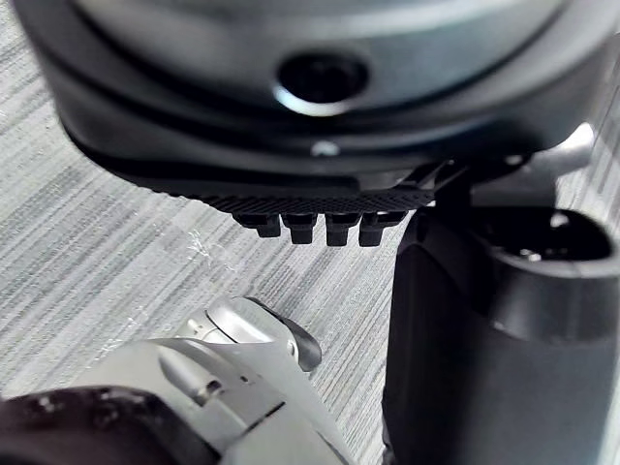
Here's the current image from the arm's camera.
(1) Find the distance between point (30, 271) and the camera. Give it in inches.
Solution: 17.4 in
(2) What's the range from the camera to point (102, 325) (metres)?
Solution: 0.469 m
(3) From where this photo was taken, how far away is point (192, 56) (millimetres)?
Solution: 41 mm
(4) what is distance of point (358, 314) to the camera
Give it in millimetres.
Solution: 625 mm
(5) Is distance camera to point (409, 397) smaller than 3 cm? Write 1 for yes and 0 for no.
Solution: 0
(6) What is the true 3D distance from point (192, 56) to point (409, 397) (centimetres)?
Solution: 8.2 cm
